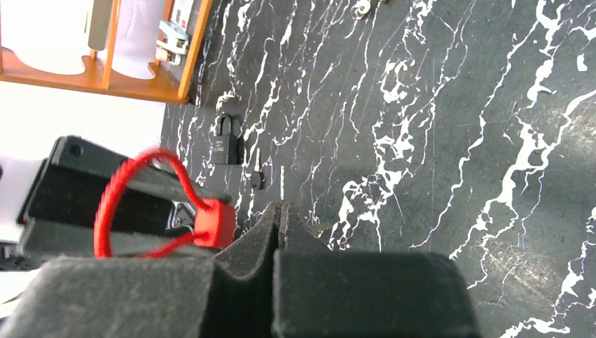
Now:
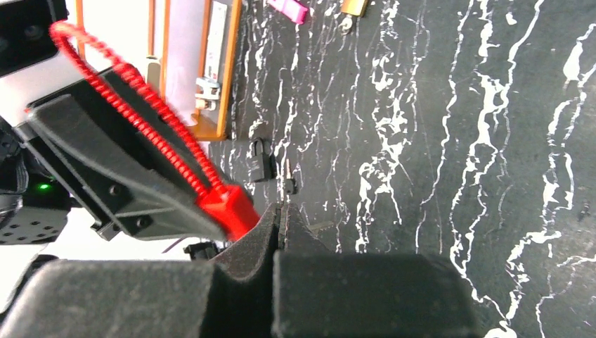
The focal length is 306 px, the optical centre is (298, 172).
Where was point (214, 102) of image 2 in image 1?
[178, 56]
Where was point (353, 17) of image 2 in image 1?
[372, 1]
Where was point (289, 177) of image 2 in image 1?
[257, 169]
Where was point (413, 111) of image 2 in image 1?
[424, 140]
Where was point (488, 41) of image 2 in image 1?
[542, 82]
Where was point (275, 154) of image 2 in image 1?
[244, 138]
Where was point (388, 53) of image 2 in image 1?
[408, 59]
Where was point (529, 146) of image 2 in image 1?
[560, 224]
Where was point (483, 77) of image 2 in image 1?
[525, 126]
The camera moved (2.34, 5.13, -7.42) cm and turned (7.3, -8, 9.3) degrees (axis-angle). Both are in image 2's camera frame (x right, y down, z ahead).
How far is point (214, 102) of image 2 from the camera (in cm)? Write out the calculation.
Match in image 1: (178, 56)
Lens distortion: small
Without the rotation = (178, 56) rotated by (-7.3, 8, -9.3) degrees = (216, 118)
Shift in y = 118 - 102 = 16 px
Pixels from centre = 118 - 172 = -54 px
Depth = (focal length * move down - pixels from centre * move ahead) / shift = (306 * 5.13 - (-54) * (-7.42)) / 16 = (1569.78 - 400.68) / 16 = 1169.1 / 16 = 73.1 cm
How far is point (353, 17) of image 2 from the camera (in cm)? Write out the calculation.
Match in image 1: (372, 1)
Lens distortion: small
Without the rotation = (372, 1) rotated by (-7.3, 8, -9.3) degrees = (387, 31)
Shift in x = 387 - 353 = 34 px
Pixels from centre = 387 - 298 = 89 px
Depth = (focal length * move right - pixels from centre * move ahead) / shift = (306 * 2.34 - 89 * (-7.42)) / 34 = (716.04 - (-660.38)) / 34 = 1376.42 / 34 = 40.5 cm
